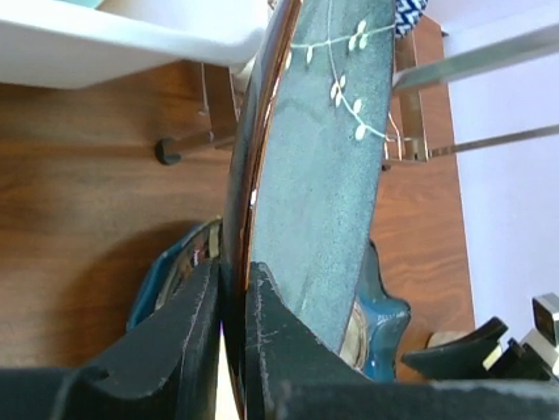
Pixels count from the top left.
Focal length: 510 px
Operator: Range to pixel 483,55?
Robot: 266mm or so.
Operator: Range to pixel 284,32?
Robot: 122mm or so.
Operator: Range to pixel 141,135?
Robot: 418mm or so.
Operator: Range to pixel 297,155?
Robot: 189mm or so.
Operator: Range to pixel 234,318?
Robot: 98mm or so.
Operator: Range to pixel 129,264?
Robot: 399mm or so.
